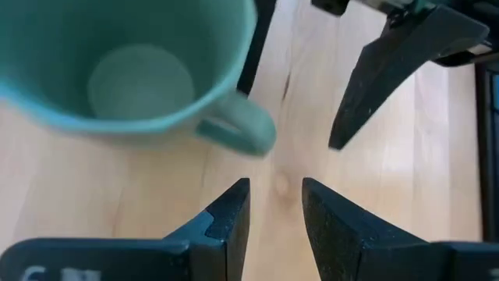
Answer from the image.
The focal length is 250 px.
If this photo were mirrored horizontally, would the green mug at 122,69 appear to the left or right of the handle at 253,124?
Right.
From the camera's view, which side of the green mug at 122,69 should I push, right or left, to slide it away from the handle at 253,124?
Right.
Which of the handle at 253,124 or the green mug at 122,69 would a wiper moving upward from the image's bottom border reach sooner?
The handle.
